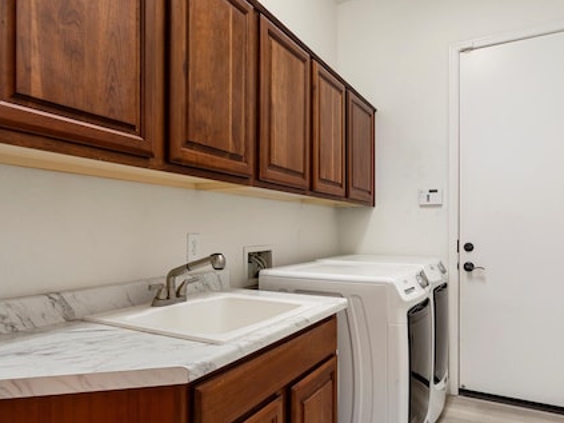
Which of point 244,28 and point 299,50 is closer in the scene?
point 244,28

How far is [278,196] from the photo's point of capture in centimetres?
213

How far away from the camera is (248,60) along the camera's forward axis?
1.53 m

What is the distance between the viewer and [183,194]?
5.46ft

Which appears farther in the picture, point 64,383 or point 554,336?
point 554,336

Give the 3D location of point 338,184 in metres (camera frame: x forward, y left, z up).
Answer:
(2.32, -0.32, 0.15)

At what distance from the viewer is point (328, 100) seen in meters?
2.21

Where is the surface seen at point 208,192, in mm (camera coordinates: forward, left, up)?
(1807, 337, 81)

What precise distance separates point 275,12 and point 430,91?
48.7 inches

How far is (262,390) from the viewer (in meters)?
1.03

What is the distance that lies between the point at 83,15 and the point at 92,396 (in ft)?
2.77

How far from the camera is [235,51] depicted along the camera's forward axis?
4.76 feet

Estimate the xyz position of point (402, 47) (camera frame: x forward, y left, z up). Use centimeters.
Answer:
(305, -88, 120)

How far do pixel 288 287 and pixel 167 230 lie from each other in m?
0.62

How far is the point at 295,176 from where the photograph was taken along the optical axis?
6.04 feet

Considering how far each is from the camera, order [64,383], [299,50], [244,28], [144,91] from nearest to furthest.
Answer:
[64,383]
[144,91]
[244,28]
[299,50]

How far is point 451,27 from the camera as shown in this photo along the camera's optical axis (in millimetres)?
2891

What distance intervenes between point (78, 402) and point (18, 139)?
0.54 m

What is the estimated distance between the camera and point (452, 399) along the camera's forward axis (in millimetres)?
2612

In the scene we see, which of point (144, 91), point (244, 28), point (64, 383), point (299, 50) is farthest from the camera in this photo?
point (299, 50)

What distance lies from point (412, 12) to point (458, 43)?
429 millimetres

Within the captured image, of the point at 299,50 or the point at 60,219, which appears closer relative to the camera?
the point at 60,219

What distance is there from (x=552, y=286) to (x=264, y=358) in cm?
225
